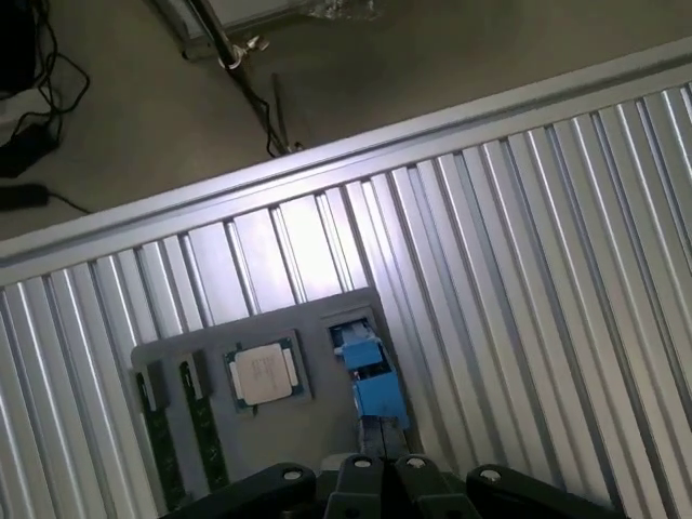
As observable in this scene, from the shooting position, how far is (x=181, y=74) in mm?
1209

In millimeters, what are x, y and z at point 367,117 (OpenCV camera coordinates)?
(61, -414, 1194)

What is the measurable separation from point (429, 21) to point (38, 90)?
1.124 m

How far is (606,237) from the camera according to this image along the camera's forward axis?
349mm

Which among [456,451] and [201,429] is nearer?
[201,429]

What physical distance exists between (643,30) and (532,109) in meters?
1.227

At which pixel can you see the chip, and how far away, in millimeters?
(263, 373), 323 millimeters

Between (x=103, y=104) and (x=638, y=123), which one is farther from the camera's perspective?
(x=103, y=104)

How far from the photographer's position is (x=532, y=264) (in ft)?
1.139

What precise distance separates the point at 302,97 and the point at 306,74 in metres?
0.071

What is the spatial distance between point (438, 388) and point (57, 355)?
0.313 m

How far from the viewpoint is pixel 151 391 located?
31.5 centimetres

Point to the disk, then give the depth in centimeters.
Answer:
(373, 377), 18.6 centimeters

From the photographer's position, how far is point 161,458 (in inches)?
12.55

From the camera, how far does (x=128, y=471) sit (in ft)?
1.124

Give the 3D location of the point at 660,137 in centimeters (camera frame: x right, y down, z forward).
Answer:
(26.5, -10.6, 35.3)

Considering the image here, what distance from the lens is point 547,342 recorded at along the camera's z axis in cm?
34.4

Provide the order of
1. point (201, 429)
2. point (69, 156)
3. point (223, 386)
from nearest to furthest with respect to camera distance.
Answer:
point (201, 429)
point (223, 386)
point (69, 156)

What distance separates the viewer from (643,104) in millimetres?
357

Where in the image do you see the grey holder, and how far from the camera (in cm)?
(324,434), 33.5 cm
